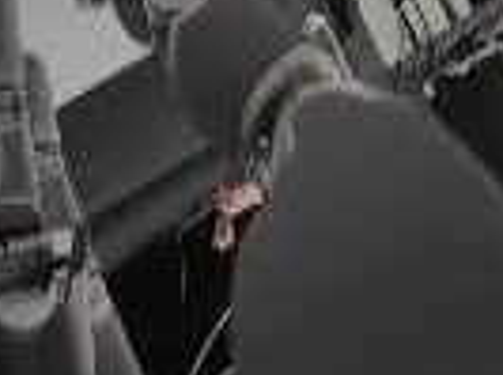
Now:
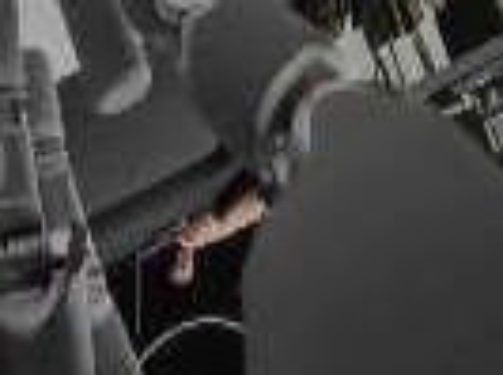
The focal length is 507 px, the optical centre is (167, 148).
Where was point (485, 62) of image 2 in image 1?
out of view
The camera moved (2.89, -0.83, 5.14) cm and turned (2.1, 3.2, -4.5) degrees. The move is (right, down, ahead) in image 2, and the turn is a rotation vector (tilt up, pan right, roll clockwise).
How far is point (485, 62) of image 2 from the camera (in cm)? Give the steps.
Match in image 1: out of view, so can't triangulate
Estimated depth ≈ 107.6 cm
